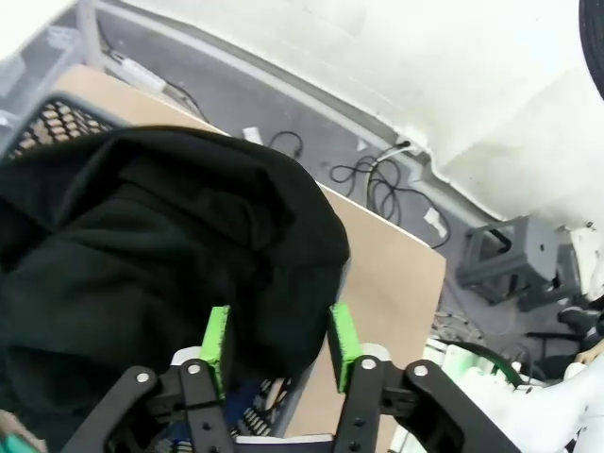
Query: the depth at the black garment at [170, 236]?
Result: About 16.9 cm from the camera.
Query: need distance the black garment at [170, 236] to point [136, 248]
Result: They're about 1.9 cm apart.
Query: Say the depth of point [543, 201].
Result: Depth: 136.4 cm.
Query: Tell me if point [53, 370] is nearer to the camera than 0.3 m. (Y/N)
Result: Y.
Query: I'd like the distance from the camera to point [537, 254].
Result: It's 121.0 cm away.
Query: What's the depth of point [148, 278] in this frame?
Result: I'd say 16.5 cm.
